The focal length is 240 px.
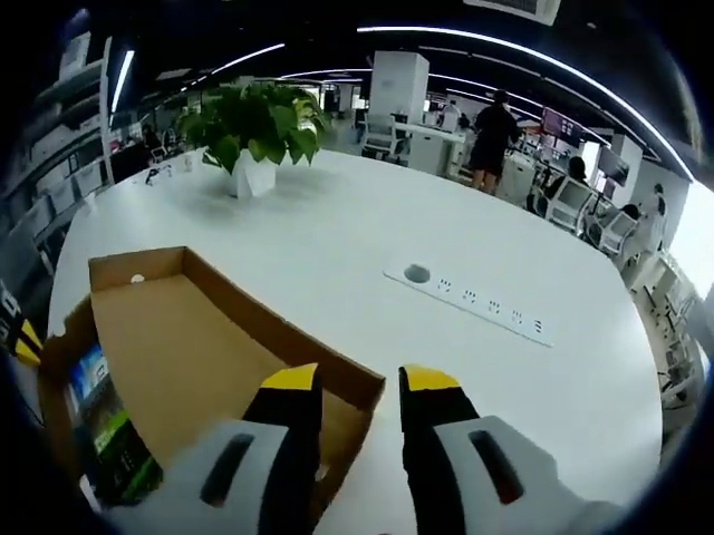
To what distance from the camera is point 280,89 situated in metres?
0.39

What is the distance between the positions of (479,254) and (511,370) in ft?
0.80

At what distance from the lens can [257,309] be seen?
21.0 centimetres

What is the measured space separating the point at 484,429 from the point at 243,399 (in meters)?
0.17

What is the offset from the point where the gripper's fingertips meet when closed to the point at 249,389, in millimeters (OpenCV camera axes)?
(-101, 49, 31)

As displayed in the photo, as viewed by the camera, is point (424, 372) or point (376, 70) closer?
point (424, 372)

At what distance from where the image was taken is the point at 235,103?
336mm

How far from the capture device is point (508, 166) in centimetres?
212.4

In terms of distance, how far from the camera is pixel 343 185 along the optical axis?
0.62 m

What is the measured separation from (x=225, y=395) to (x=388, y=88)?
5.86m

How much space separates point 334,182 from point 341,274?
1.290 feet

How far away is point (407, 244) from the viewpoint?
409 millimetres

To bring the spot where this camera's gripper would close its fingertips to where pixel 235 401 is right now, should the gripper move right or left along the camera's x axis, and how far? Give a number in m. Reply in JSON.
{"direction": "left", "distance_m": 0.106}

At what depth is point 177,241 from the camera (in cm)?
36.8

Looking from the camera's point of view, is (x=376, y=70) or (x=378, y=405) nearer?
(x=378, y=405)

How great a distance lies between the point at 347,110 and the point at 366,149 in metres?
2.92

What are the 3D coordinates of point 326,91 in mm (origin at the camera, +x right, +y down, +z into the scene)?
(-811, -4419, 4853)

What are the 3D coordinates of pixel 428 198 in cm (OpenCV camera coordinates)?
(19.3, -17.5, 60.3)

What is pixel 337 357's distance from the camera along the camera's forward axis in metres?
0.18

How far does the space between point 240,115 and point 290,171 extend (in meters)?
0.35

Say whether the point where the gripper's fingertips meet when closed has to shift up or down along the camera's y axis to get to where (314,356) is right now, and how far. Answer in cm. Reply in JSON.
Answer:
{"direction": "down", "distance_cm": 2.5}

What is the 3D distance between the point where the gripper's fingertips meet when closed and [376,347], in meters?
0.12

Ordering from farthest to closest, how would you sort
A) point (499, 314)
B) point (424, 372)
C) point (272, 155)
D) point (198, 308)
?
point (272, 155)
point (499, 314)
point (198, 308)
point (424, 372)

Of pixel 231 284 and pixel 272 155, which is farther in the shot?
pixel 272 155

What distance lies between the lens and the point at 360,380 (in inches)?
6.82

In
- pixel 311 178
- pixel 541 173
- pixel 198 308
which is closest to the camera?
pixel 198 308

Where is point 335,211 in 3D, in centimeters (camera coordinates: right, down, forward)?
(-4.8, -11.1, 49.3)
